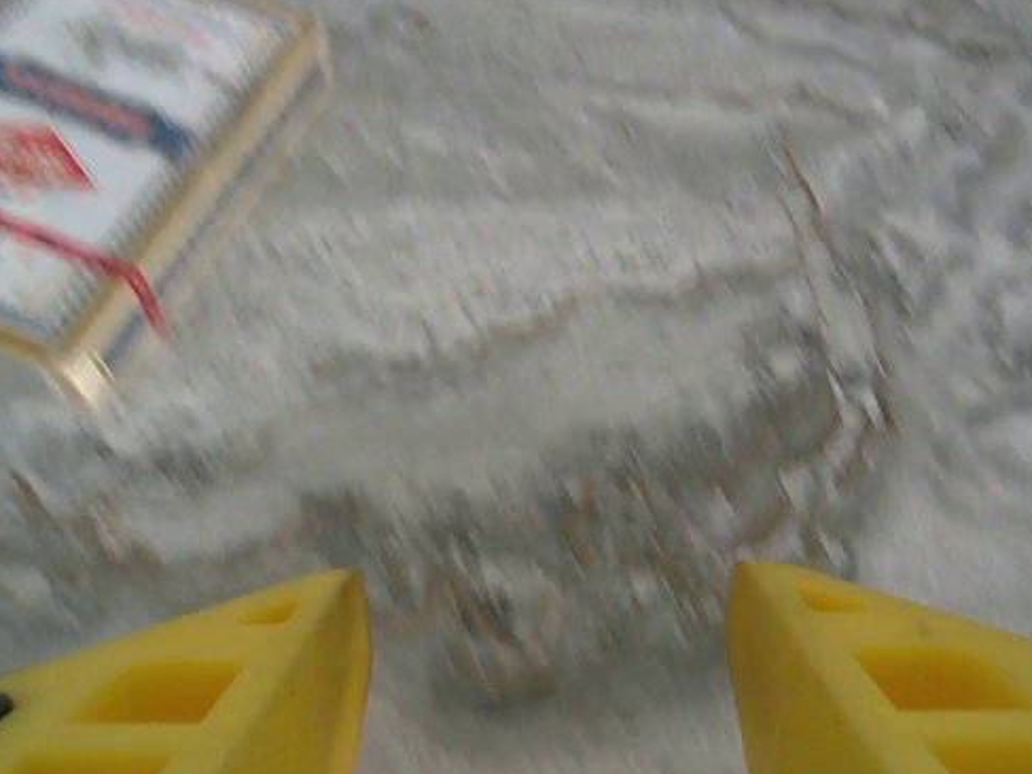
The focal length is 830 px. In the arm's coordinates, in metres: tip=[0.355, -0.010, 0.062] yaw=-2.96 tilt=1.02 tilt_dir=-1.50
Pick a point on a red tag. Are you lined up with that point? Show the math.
Red tag: pixel (18, 153)
Going straight down, the gripper lands at: (502, 671)
Gap right in the image ~ -0.088 m
Gap up in the image ~ 0.079 m
Image right, in the arm's axes = (cos(yaw), sin(yaw)) = (cos(-2.96), sin(-2.96)) = (-0.984, -0.181)
Image up, in the arm's axes = (-sin(yaw), cos(yaw)) = (0.181, -0.984)
Move = gap right * image right + gap up * image up = -0.088 * (-0.984, -0.181) + 0.079 * (0.181, -0.984) = (0.101, -0.062) m
Goal = tip + move = (0.355, -0.010) + (0.101, -0.062) = (0.456, -0.072) m
Length of the move = sqrt(0.101**2 + (-0.062)**2) = 0.119 m
Lined up (within 0.02 m)? 0.119 >= 0.02, so no
